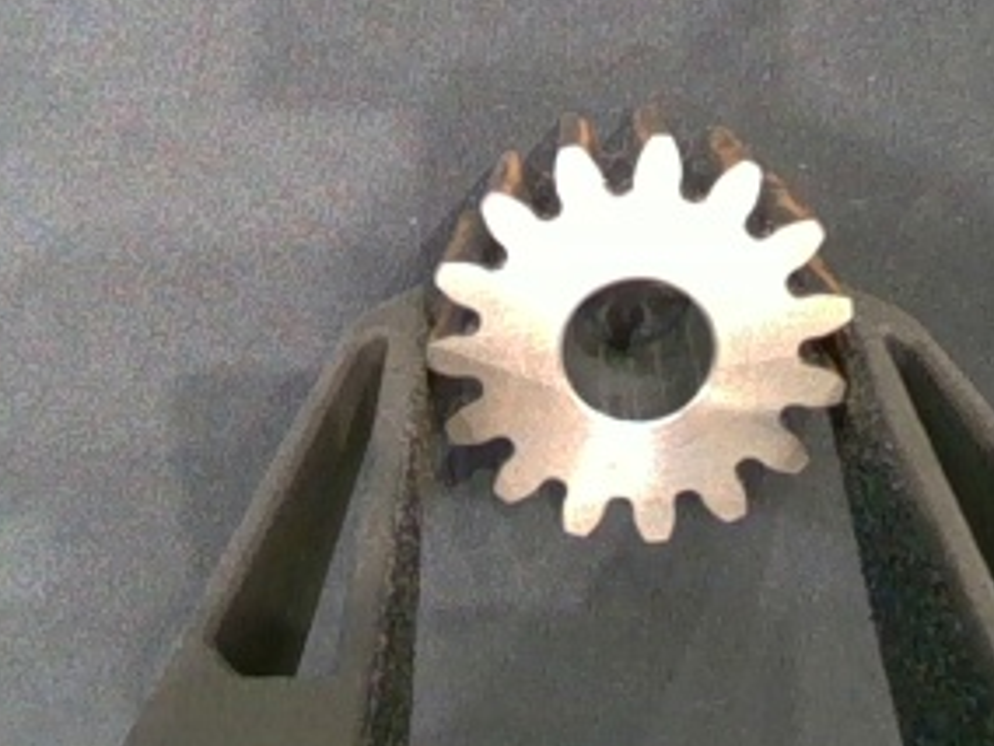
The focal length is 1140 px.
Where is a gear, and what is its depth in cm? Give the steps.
Location: (631, 358)
Endpoints: (623, 496), (658, 133)
Apparent size = √((658 − 623)² + (496 − 133)²) = 365 px
Actual size ≈ 3.6 cm
Distance from the camera = focal length × actual size ÷ apparent size = 1140 × 3.6 ÷ 365 = 11.2 cm
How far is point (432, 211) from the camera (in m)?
0.130
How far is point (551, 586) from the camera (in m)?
0.147
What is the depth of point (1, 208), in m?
0.133
